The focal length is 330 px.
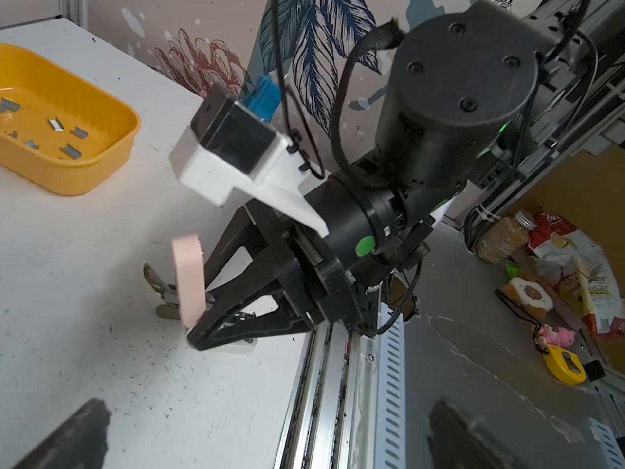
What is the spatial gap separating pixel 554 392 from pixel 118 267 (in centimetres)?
68.0

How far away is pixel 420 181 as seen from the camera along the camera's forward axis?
0.621 feet

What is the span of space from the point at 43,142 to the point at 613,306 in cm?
98.4

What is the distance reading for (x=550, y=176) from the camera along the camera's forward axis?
715 mm

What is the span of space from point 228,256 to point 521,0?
0.620 m

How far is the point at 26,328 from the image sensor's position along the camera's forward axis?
0.283 metres

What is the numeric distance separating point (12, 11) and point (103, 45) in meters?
0.165

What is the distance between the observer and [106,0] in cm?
65.7

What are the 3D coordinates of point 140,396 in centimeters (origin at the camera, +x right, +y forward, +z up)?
(-16.6, 30.0, -14.5)

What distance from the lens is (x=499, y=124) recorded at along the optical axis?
0.148 meters

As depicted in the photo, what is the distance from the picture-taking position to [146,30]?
67.8cm

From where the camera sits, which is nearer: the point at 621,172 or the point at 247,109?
the point at 247,109

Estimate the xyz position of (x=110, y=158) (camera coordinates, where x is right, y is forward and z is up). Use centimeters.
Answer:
(-26.6, 39.6, 9.4)

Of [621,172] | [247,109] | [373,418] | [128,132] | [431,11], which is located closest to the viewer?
[247,109]

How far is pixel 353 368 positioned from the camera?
0.441 metres

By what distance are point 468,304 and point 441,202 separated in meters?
0.472

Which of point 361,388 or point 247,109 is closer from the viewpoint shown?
point 247,109

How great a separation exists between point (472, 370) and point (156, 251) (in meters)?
0.486

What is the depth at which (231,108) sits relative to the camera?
0.139m

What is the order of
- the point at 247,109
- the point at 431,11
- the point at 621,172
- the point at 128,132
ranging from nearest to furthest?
the point at 247,109
the point at 128,132
the point at 431,11
the point at 621,172

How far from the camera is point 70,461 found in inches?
2.80

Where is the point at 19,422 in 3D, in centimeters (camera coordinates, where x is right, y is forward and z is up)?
(-24.3, 24.4, -14.6)

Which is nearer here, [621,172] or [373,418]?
[373,418]
